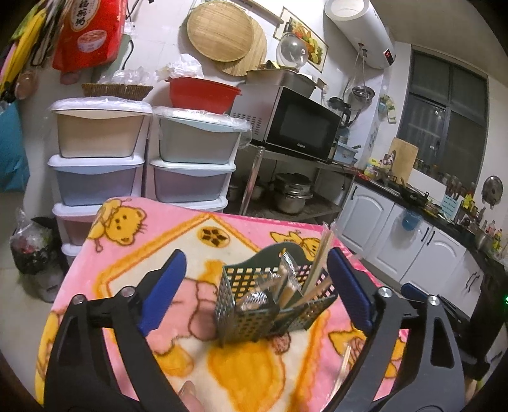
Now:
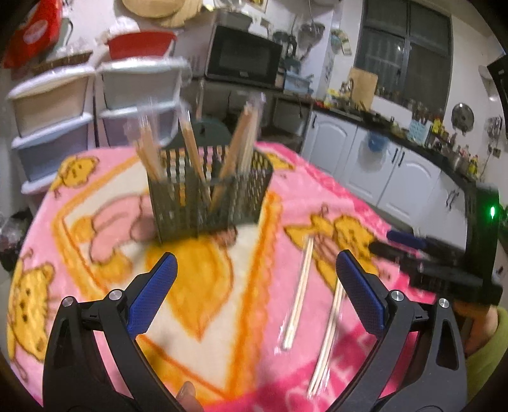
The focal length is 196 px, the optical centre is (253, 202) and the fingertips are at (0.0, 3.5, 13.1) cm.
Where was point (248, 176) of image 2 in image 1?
[313, 303]
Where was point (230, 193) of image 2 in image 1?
[295, 314]
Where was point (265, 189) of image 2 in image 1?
[324, 310]
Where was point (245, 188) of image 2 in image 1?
[307, 310]
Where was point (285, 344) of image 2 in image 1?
out of view
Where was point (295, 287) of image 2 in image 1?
[332, 388]
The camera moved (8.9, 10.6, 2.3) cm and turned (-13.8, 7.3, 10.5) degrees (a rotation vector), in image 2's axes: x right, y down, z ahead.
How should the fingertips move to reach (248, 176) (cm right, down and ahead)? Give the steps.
Match in image 1: (313, 303)
Lens distortion: too large to triangulate
Estimated depth: about 27.4 cm
Right of the camera = (x - centre x) * depth / focal length = (248 - 253) * 27.4 / 196 = -0.7 cm
Down from the camera = (y - centre y) * depth / focal length = (176 - 202) * 27.4 / 196 = -3.6 cm
Offset = (right, down, depth) - fingertips = (-0.7, -3.6, 27.4) - (0.0, 3.5, 13.1) = (-0.7, -7.1, 14.3) cm
Between the fingers? no
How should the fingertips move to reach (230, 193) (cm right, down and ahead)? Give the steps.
Match in image 1: (295, 314)
Lens distortion: too large to triangulate
Estimated depth: about 27.4 cm
Right of the camera = (x - centre x) * depth / focal length = (230 - 253) * 27.4 / 196 = -3.2 cm
Down from the camera = (y - centre y) * depth / focal length = (193 - 202) * 27.4 / 196 = -1.3 cm
Offset = (right, down, depth) - fingertips = (-3.2, -1.3, 27.4) - (0.0, 3.5, 13.1) = (-3.2, -4.8, 14.3) cm
Between the fingers? no
